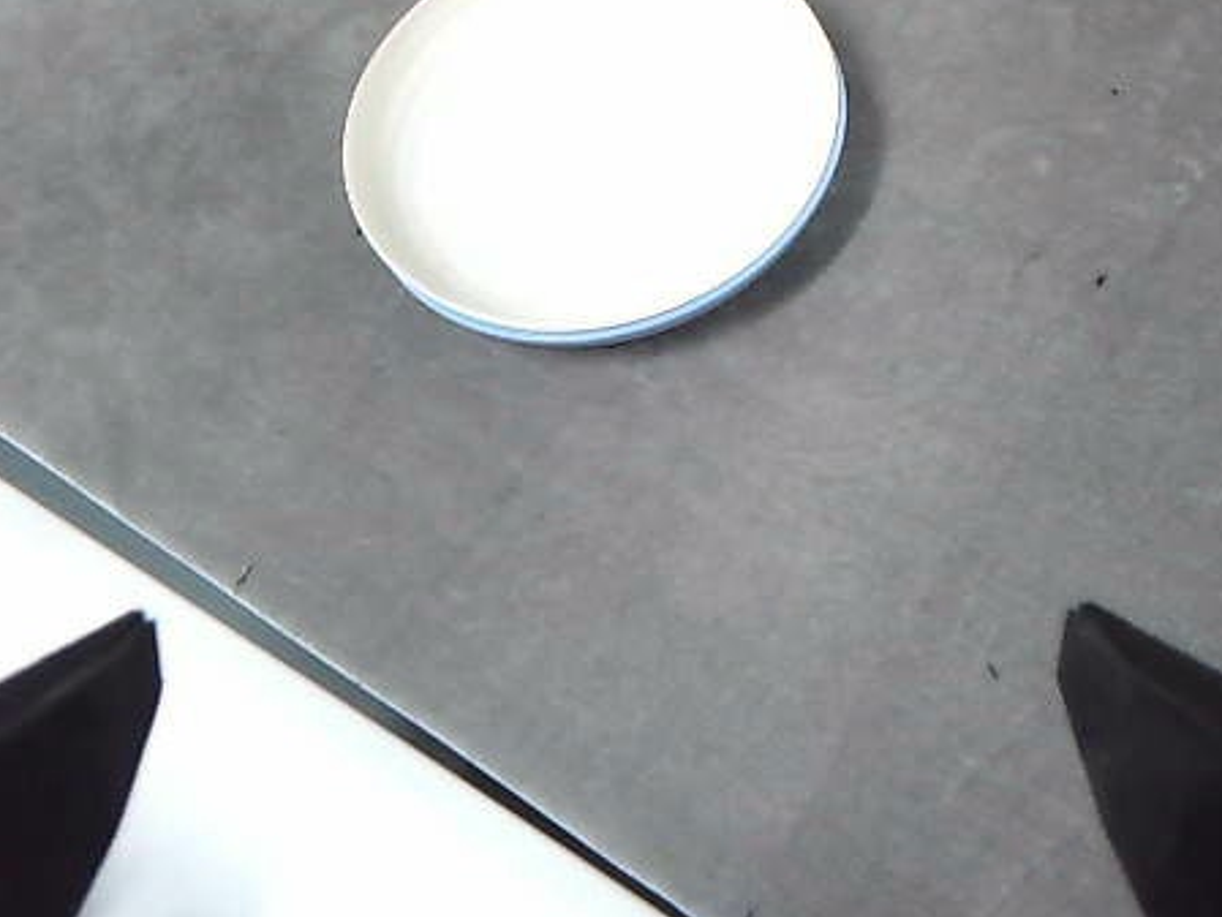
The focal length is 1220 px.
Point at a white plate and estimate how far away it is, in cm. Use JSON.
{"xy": [597, 123], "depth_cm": 51.8}
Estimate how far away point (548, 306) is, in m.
0.47
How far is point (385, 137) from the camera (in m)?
0.54
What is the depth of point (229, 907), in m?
0.40
